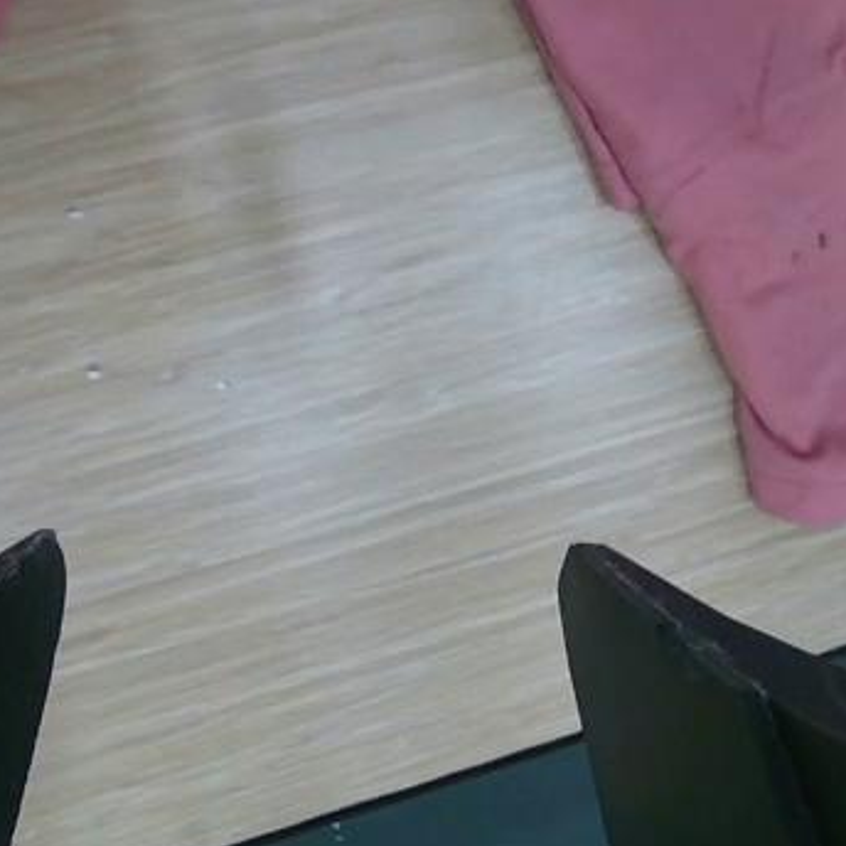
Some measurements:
TCP to the red cloth at (751, 11) along tool axis - 25 centimetres.
sideways offset of the red cloth at (751, 11) from fingertips - Right: 15 centimetres.
